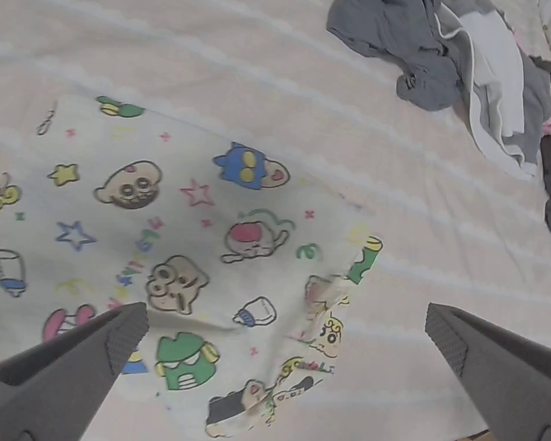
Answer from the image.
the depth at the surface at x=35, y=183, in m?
~0.198 meters
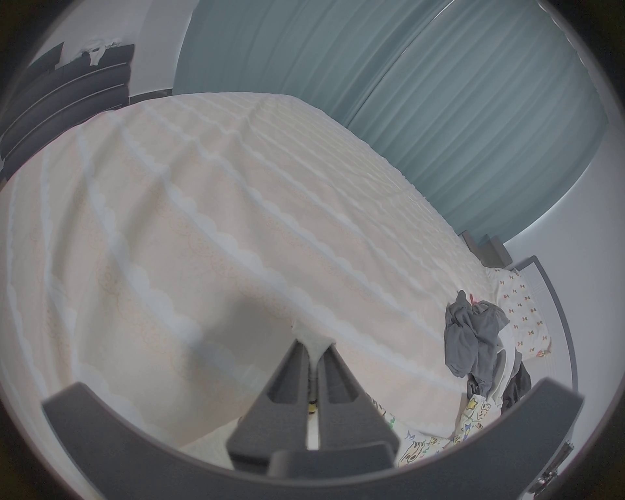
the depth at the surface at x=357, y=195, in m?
~0.341 meters
